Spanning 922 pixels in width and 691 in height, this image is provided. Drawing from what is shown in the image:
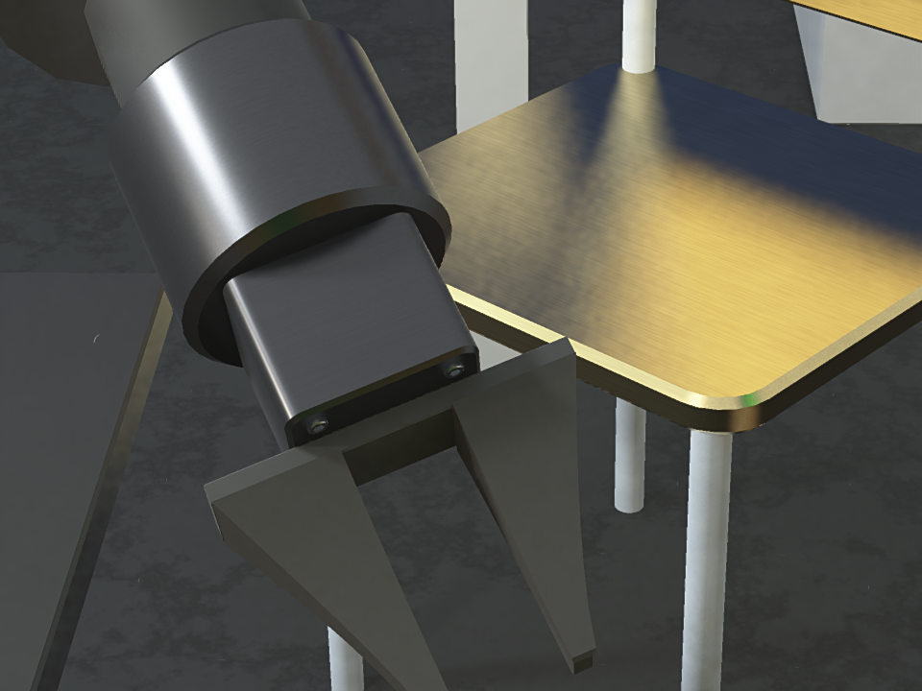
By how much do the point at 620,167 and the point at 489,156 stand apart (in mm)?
107

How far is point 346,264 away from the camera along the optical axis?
21.30 inches

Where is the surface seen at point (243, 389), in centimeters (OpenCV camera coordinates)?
(-23.0, 4.6, 244.3)

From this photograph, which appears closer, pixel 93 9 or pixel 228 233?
pixel 228 233

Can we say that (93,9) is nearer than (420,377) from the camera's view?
No

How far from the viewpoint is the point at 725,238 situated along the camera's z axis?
5.683 feet

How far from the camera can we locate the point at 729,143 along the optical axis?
1.874 m

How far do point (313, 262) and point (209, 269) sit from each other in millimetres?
24

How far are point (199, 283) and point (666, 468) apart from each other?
1.778m

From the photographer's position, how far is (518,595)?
2120mm

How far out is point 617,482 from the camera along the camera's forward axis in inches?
87.50

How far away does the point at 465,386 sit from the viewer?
53.9cm

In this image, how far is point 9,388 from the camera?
1112 mm

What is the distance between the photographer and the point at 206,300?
0.547 meters

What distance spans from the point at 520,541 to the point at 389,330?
57 mm

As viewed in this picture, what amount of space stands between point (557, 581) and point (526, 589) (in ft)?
5.301

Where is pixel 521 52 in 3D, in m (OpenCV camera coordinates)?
(0.059, -0.286, 2.257)

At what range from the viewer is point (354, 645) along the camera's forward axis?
523 millimetres

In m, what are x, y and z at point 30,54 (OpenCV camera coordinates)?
(-0.114, -0.077, 0.613)

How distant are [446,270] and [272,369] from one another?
3.839 feet

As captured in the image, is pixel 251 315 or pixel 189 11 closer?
pixel 251 315
